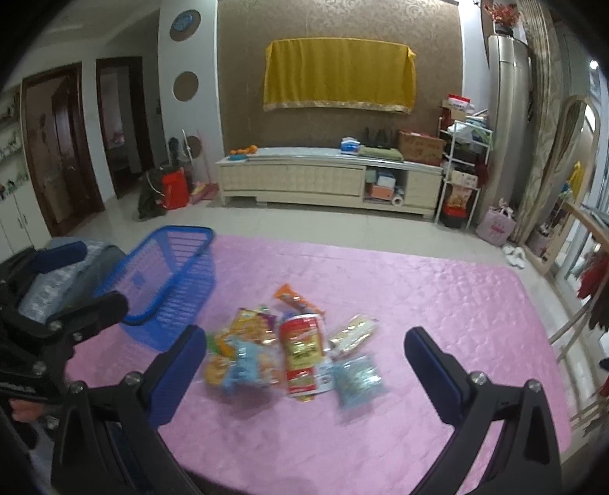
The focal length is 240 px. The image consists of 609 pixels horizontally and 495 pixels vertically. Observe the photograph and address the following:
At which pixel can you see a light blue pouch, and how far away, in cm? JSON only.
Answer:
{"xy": [358, 379], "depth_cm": 29.4}

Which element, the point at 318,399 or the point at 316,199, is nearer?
the point at 318,399

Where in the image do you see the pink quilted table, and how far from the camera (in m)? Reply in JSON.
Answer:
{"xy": [439, 298], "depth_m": 0.468}

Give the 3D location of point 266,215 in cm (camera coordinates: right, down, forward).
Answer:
(-27.9, -23.6, 173.5)

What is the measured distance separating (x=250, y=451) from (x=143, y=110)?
157.21 inches

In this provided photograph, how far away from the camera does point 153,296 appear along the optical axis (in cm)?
46.8

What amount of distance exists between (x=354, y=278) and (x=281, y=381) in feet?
0.95

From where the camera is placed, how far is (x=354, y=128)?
174.0 centimetres

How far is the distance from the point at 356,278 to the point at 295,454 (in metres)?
0.39

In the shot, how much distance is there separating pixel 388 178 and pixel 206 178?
1693mm

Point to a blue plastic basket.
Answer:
(170, 275)

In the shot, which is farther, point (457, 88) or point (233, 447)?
point (457, 88)

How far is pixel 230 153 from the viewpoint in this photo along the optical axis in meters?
1.78

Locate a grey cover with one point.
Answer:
(65,275)

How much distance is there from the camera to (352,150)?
5.192ft

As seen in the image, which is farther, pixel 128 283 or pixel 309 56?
pixel 309 56

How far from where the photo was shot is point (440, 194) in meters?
1.59

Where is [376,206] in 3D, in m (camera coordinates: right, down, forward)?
(0.540, -0.313, 1.715)

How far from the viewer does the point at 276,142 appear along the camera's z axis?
1.93 metres

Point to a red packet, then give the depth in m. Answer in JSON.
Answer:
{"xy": [303, 352], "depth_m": 0.358}

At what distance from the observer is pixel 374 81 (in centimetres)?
141.3

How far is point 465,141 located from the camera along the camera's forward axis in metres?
1.26

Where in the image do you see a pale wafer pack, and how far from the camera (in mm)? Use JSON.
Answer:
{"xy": [354, 330], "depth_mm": 398}
